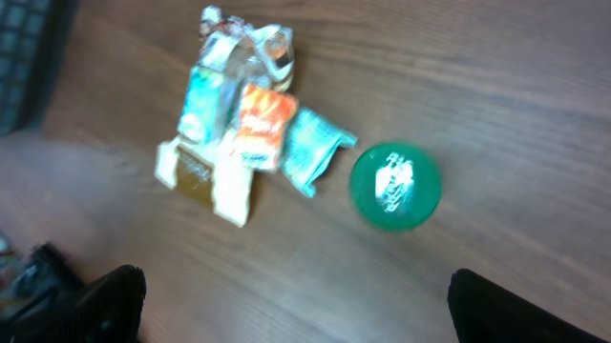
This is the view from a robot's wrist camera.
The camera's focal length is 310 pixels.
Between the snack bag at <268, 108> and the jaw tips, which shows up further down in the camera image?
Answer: In the camera image, the jaw tips appear further down.
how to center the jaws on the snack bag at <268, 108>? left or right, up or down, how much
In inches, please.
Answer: 1.3 inches left and 0.2 inches up to line up with the snack bag at <268, 108>.
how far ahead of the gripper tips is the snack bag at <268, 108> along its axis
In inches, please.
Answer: That'd be 8.3 inches.
